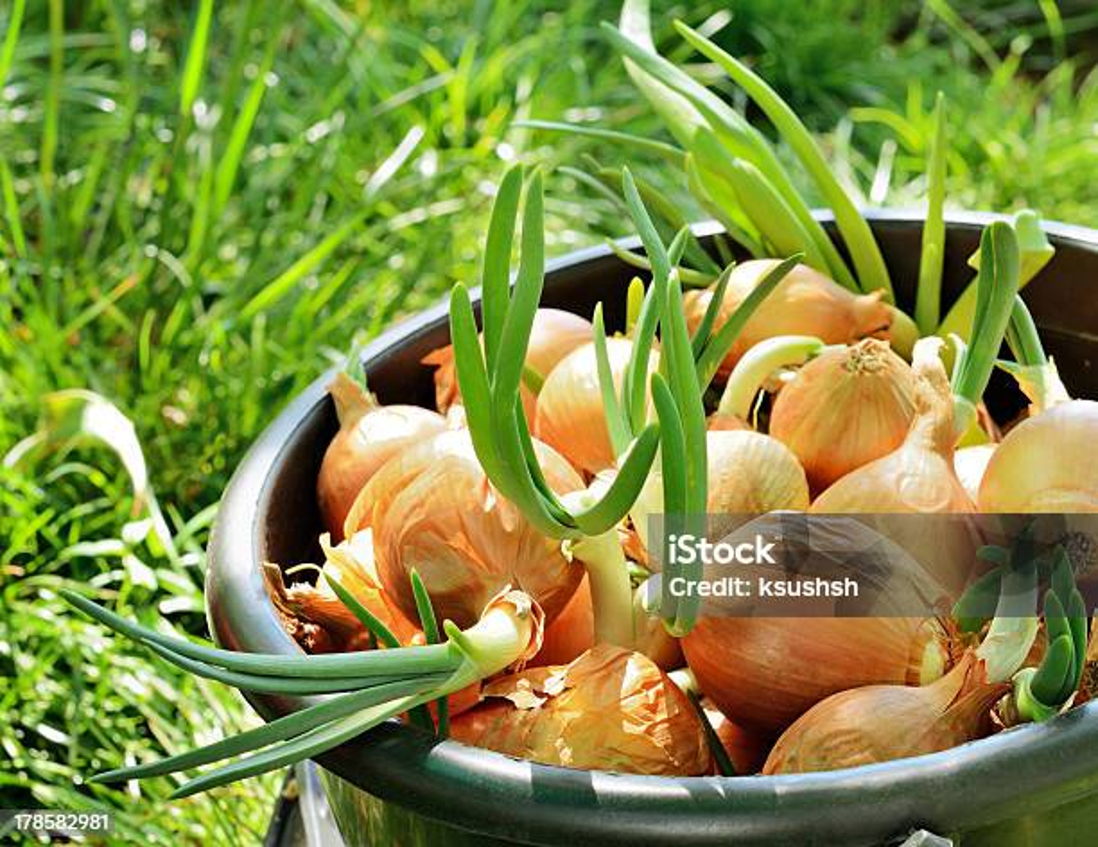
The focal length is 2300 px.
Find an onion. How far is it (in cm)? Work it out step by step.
Position in the image: (806, 661)
Opposite edges: (695, 672), (946, 646)
Apparent size = sqrt((946 - 695)**2 + (672 - 646)**2) = 252 px
True size ~ 6.8 cm
Distance = focal length * true size / apparent size = 2300 * 6.8 / 252 = 62.1 cm
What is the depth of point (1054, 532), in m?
0.64
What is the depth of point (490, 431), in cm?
59.4
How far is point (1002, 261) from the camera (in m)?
0.68
